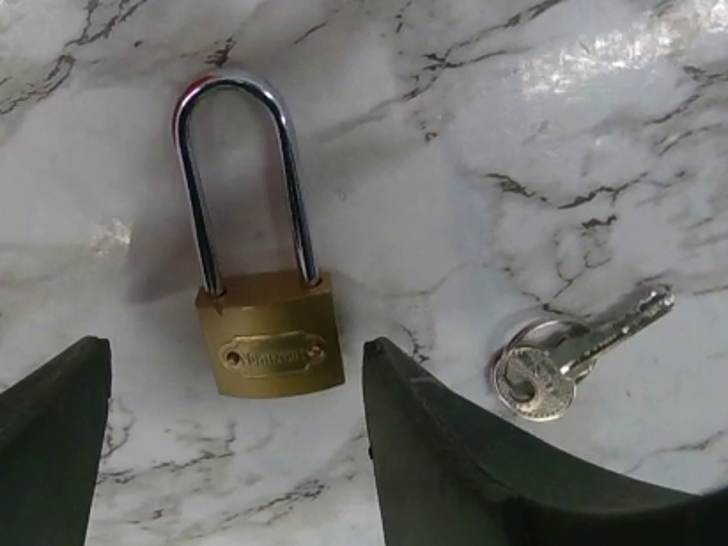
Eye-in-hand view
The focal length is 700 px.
(1) If you covered the right half of this photo with your hand, would most of the key at <537, 369> still be visible?
Solution: No.
(2) To bring the key at <537, 369> to the middle of the view, should the image content be dragged right or left?
Solution: Left.
